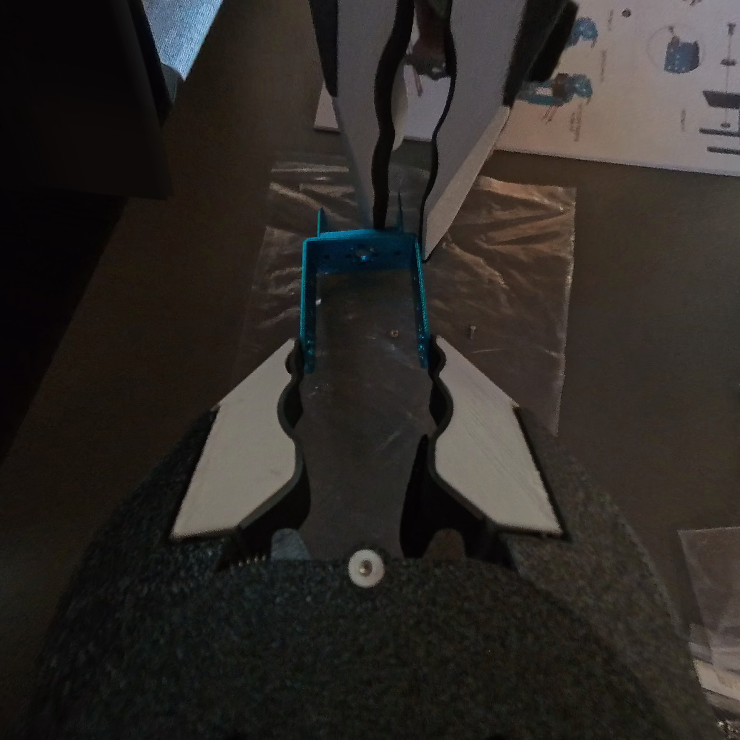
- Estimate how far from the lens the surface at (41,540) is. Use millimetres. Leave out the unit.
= 163
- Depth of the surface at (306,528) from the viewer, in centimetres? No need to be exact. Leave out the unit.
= 16
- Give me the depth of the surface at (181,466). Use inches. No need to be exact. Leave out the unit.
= 3
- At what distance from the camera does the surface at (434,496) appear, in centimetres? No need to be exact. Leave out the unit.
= 7
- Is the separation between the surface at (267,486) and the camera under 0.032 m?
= no
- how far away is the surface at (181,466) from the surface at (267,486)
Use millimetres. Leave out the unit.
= 23
